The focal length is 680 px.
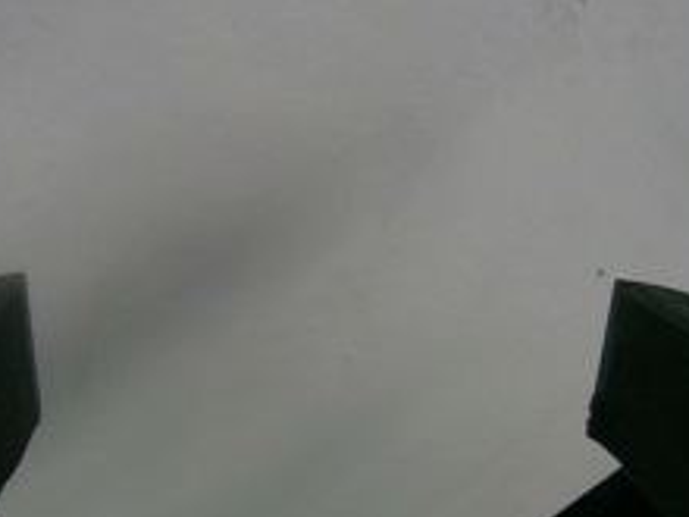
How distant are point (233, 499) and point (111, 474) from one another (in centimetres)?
3.2

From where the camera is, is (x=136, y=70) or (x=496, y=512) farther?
(x=496, y=512)

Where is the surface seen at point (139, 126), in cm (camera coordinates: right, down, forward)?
(-4.6, -2.9, 14.7)

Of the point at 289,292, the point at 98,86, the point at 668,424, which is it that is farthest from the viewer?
the point at 289,292

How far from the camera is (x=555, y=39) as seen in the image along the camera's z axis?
17.1 cm

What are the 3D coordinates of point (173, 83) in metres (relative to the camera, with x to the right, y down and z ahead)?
(-0.038, -0.039, 0.147)

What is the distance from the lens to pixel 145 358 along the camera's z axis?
15.8cm

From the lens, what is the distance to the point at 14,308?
87 millimetres

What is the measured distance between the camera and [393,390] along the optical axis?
7.02 inches

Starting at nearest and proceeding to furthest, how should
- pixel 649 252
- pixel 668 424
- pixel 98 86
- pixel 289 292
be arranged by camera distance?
pixel 668 424, pixel 98 86, pixel 289 292, pixel 649 252

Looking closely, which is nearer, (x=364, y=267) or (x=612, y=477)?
(x=364, y=267)

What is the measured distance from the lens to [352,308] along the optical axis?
6.71 inches

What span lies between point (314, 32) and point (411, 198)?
0.045 meters

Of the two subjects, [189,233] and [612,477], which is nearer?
[189,233]

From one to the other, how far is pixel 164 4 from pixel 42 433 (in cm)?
10.4

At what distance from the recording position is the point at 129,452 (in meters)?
0.162

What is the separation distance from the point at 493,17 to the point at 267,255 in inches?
3.01

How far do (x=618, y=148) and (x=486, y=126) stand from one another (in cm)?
3.6

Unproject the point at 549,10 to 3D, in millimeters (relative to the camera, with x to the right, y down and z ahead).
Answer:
(47, -58, 169)

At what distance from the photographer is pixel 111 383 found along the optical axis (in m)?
0.157

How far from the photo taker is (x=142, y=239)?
0.499 feet

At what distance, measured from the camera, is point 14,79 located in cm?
13.7

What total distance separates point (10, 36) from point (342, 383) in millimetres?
112
